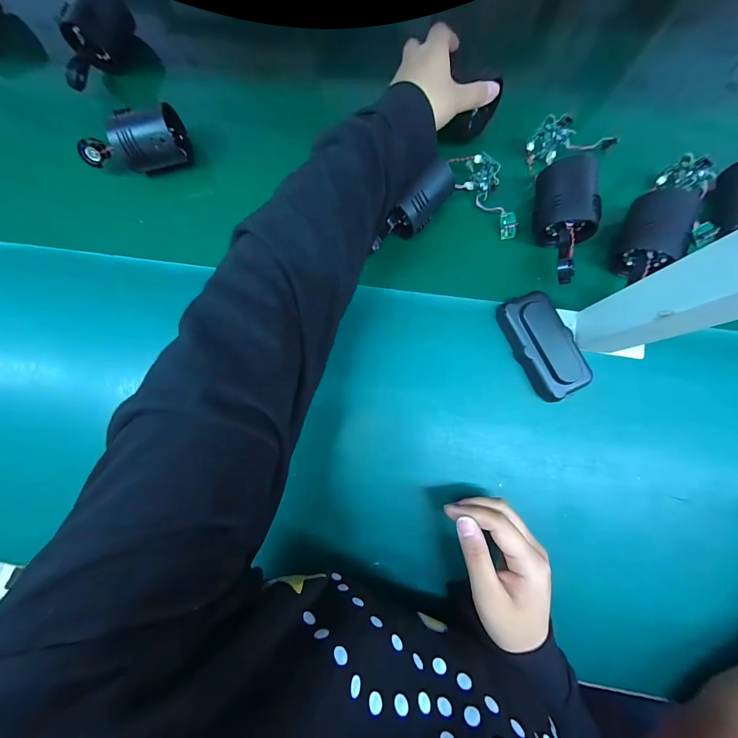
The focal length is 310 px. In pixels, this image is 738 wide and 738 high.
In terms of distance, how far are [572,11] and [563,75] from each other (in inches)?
2.94

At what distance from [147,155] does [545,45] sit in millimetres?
641

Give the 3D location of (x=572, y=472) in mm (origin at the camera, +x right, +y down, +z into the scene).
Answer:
(201, 103, 309)

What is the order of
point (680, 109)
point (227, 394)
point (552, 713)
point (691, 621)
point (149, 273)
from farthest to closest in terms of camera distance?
point (149, 273)
point (680, 109)
point (691, 621)
point (552, 713)
point (227, 394)

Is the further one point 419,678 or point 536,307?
point 536,307

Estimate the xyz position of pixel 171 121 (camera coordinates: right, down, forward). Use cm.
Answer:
(-22.2, -27.9, 35.1)

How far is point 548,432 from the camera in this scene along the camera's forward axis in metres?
0.315

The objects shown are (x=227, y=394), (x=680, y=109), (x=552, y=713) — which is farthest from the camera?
(x=680, y=109)

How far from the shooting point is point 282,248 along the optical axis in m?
0.185

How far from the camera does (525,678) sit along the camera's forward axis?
223 millimetres

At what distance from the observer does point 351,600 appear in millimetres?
212

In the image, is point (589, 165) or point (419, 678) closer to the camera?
point (419, 678)

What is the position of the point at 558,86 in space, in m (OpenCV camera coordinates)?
(0.331, -0.493, 0.545)

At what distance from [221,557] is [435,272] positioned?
0.342 metres

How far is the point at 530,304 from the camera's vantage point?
303mm

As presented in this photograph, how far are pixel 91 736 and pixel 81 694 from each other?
11 mm

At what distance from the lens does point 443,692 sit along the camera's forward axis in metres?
0.187

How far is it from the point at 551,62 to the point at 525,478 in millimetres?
684

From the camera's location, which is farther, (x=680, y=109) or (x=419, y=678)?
(x=680, y=109)

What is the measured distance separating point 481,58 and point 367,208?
597 mm

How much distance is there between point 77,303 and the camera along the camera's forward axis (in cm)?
61.9

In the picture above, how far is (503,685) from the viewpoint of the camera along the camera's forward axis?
20.6 centimetres

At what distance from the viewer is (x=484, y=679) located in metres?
0.200
